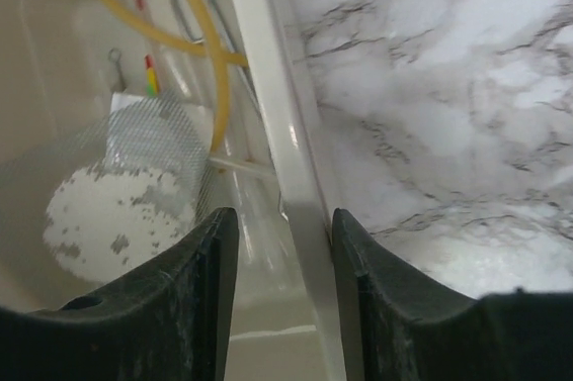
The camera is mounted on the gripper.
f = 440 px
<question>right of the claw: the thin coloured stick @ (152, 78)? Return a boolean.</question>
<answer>false</answer>
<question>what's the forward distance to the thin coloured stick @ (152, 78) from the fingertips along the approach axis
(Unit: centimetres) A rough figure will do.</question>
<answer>16</answer>
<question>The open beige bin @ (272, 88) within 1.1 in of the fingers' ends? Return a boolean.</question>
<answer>false</answer>
